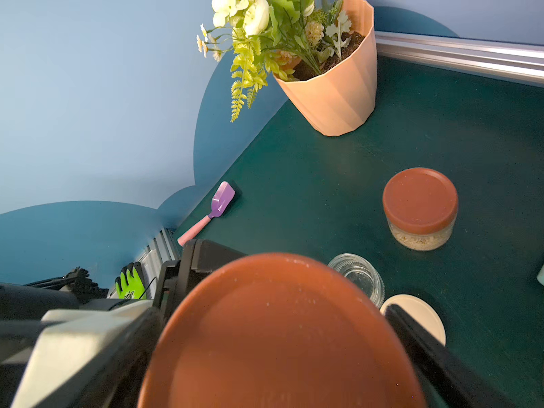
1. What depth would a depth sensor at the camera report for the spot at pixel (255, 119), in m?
0.673 m
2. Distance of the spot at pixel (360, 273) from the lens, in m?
0.362 m
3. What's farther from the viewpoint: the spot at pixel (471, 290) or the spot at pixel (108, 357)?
The spot at pixel (471, 290)
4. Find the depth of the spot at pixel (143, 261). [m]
0.703 m
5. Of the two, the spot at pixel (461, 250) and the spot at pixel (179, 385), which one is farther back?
The spot at pixel (461, 250)
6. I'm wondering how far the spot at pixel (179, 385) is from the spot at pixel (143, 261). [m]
0.739 m
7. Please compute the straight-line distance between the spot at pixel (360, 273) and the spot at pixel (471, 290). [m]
0.142 m
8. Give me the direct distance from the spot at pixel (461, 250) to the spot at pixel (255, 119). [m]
0.551 m
